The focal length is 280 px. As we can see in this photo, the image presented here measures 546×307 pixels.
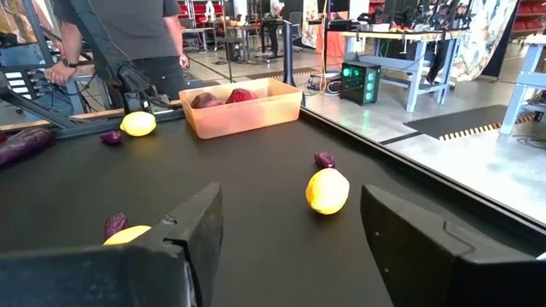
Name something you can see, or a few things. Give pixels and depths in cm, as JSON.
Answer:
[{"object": "lit computer case", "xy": [363, 81], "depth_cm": 349.5}, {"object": "person", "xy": [137, 38], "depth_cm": 115.6}]

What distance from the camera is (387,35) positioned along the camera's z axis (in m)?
3.062

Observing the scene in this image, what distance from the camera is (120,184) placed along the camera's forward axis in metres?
0.430

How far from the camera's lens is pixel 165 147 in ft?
1.792

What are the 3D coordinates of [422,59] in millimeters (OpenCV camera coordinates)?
(1767, -1099, 3218)

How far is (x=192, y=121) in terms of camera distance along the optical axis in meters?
0.584

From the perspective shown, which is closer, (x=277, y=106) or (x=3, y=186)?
(x=3, y=186)

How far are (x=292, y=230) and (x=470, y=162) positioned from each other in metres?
2.418

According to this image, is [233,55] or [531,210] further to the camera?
[233,55]

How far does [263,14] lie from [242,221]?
524.7 centimetres

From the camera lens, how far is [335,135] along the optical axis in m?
0.562

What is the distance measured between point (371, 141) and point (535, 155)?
2.607 metres

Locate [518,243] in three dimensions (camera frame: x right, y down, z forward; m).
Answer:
(0.259, 0.096, 0.288)

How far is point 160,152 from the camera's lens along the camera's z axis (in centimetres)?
53.1

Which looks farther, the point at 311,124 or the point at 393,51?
the point at 393,51

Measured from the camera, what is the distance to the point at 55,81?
6.124 feet

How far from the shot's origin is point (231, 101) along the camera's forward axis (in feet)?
2.074

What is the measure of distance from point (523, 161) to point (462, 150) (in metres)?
0.403
